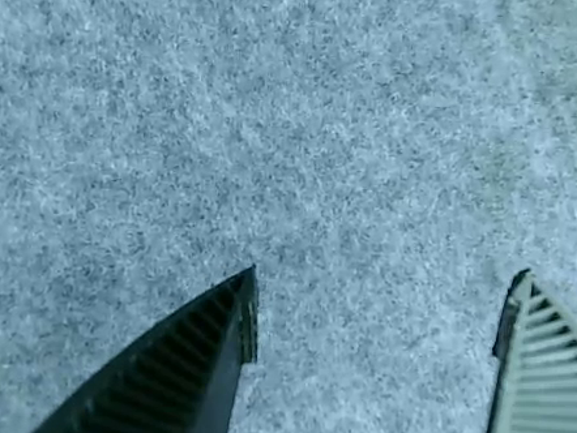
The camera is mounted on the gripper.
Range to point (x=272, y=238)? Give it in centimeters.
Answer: 15.2
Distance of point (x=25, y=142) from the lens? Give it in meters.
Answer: 0.145
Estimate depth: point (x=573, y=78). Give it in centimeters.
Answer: 15.5
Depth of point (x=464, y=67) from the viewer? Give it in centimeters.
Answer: 15.3
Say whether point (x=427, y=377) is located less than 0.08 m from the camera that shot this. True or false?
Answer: false
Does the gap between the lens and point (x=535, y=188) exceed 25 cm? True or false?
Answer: false
